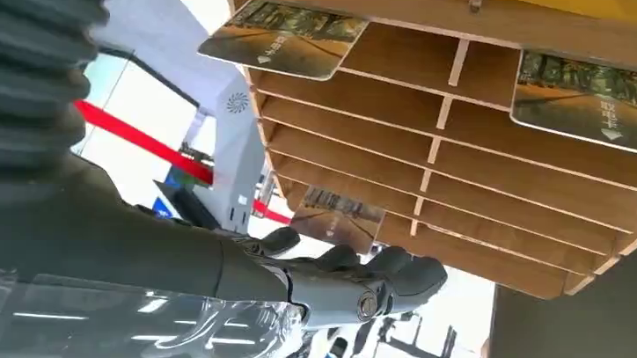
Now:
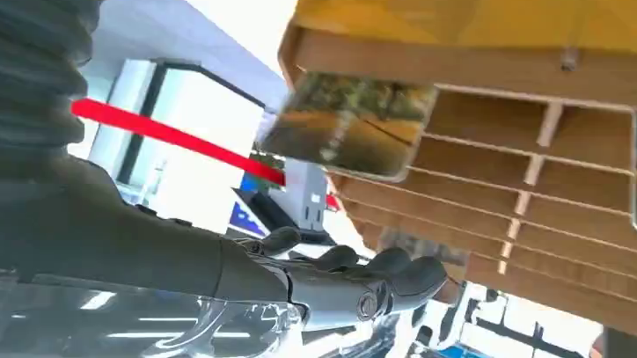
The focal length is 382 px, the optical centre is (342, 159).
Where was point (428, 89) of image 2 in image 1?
[360, 20]
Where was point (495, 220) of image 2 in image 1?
[411, 172]
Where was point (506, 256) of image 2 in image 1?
[417, 213]
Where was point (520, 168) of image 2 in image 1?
[434, 117]
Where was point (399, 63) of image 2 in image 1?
out of view
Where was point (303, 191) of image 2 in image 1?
[231, 191]
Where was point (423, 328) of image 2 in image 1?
[338, 340]
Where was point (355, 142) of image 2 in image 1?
[290, 52]
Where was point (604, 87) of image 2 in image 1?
[501, 27]
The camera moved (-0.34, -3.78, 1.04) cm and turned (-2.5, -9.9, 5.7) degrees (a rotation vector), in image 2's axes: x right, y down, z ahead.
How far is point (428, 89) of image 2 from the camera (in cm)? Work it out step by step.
Match in image 1: (360, 20)
Lens distortion: small
With the camera's turn undone = (360, 20) rotated by (2.5, 9.9, -5.7) degrees = (413, -7)
Parallax in y = -7 - 89 = -96 px
Pixels from centre = -7 - 159 = -166 px
Depth = (focal length * move down - pixels from centre * move ahead) / parallax = (382 * (-3.78) - (-166) * 1.04) / (-96) = (-1443.96 - (-172.64)) / (-96) = -1271.32 / (-96) = 13.2 cm
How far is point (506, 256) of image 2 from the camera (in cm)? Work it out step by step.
Match in image 1: (417, 213)
Lens distortion: small
With the camera's turn undone = (417, 213) rotated by (2.5, 9.9, -5.7) degrees = (493, 187)
Parallax in y = 187 - 256 = -69 px
Pixels from centre = 187 - 159 = 28 px
Depth = (focal length * move down - pixels from centre * move ahead) / parallax = (382 * (-3.78) - 28 * 1.04) / (-69) = (-1443.96 - 29.12) / (-69) = -1473.08 / (-69) = 21.3 cm
